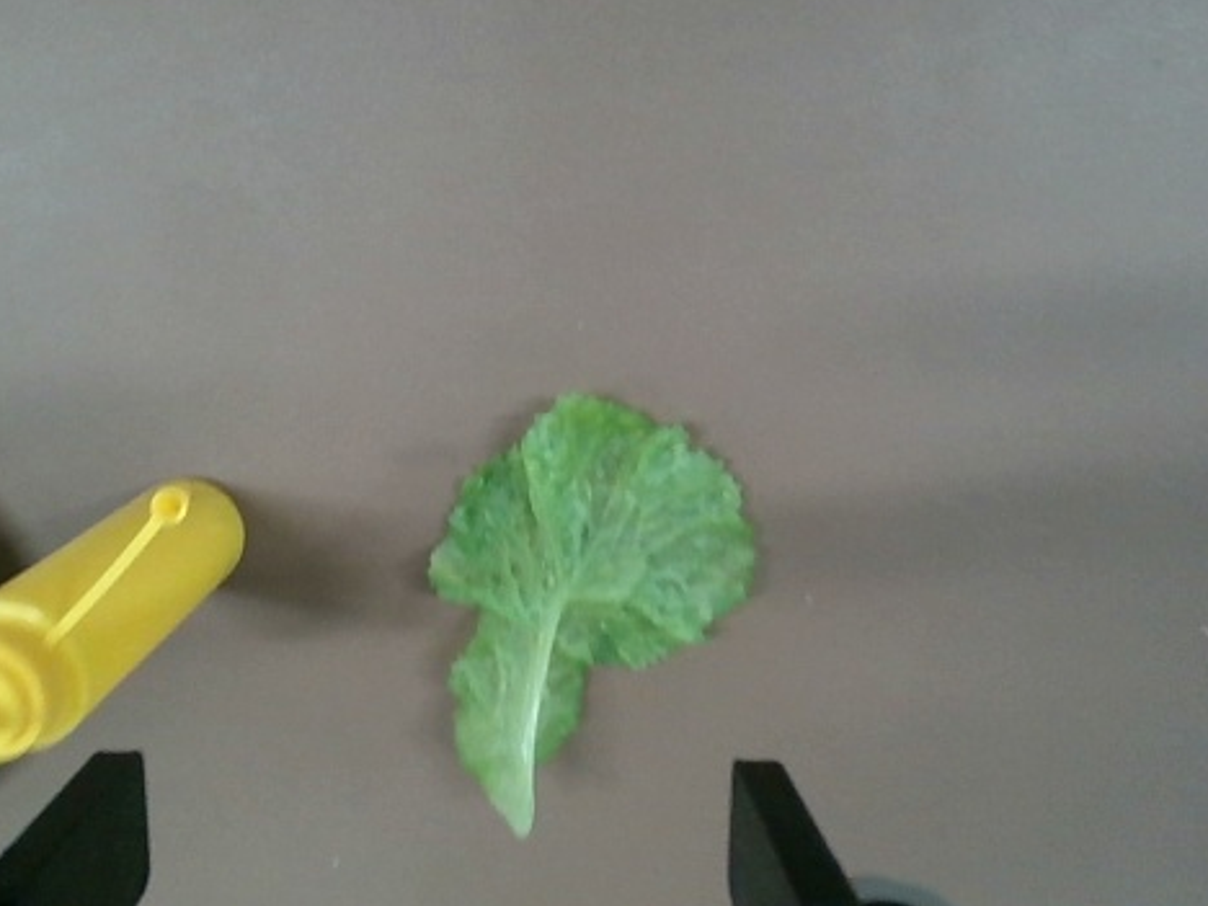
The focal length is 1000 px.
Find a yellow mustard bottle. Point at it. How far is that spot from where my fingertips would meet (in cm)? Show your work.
Where the fingertips would meet: pixel (447, 780), depth ≈ 16.4 cm
Yellow mustard bottle: pixel (32, 656), depth ≈ 27.7 cm
Ahead = object depth − fingertip depth = 27.7 − 16.4 = 11.3 cm
Right of the fingertips ≈ -12.3 cm
Down from the fingertips ≈ 0.7 cm
Total distance = √(ahead² + right² + down²) = √(11.3² + (-12.3)² + 0.7²) = 16.7 cm
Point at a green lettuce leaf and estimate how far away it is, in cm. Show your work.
Location: (594, 548)
Edge pixels: (457, 699), (690, 447)
Size in the image = √((690 − 457)² + (699 − 447)²) = 343 px
Physical size ≈ 13.8 cm
Distance = focal length × physical size ÷ size in the image = 1000 × 13.8 ÷ 343 = 40.2 cm
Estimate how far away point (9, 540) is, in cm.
43.3
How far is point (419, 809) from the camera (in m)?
0.444
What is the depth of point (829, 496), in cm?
39.6
